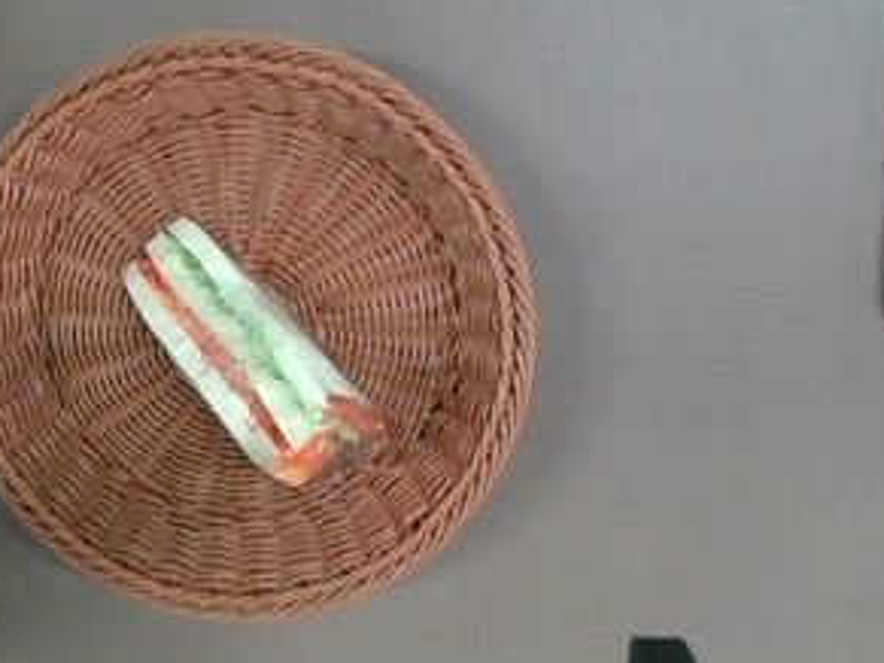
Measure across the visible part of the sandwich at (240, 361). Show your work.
Physical size ≈ 5.4 cm
Opposite edges: (201, 397), (290, 318)
Size in the image = √((290 - 201)² + (397 - 318)²) = 119 px
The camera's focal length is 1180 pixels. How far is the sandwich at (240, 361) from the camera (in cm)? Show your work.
Depth = focal length · physical size / size in the image = 1180 · 5.4 / 119 = 53.5 cm
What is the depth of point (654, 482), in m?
0.64
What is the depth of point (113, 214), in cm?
61.2
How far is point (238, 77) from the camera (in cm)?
56.9
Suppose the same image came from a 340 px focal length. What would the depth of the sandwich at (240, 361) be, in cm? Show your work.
Depth = focal length · physical size / size in the image = 340 · 5.4 / 119 = 15.4 cm
